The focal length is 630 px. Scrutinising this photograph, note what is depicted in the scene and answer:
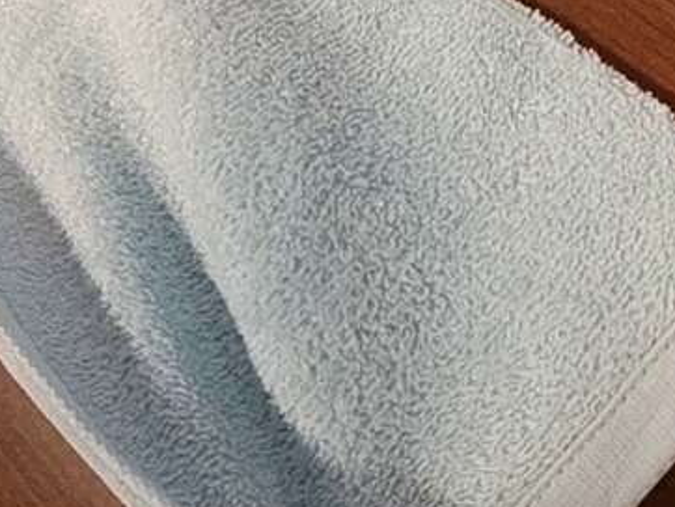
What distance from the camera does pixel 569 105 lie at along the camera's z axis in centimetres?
12.6

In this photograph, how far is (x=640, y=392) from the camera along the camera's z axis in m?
0.115

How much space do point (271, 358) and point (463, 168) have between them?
58mm

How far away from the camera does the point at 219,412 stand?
0.462 ft

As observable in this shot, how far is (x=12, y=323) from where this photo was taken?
0.162m

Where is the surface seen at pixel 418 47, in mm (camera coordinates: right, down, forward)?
(17, -47, 137)

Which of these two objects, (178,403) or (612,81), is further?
(178,403)

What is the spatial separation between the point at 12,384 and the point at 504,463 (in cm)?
13.9

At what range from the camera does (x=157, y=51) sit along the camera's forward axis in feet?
0.510

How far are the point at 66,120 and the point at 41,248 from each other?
0.118 feet

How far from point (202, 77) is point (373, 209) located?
5.6 cm

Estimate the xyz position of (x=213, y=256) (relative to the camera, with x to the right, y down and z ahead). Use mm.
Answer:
(-29, 0, 145)

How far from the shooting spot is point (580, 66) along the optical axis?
126 millimetres

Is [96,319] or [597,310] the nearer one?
[597,310]

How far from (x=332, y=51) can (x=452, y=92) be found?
3.0cm

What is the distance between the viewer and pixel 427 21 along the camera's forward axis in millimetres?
138

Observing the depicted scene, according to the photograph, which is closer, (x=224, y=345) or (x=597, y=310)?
(x=597, y=310)

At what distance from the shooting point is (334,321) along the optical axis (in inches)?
5.30

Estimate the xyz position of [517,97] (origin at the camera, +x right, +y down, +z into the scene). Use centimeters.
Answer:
(3.8, -3.4, 13.0)

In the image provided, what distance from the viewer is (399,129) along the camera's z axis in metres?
0.136

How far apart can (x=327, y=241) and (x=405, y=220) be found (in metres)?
0.018
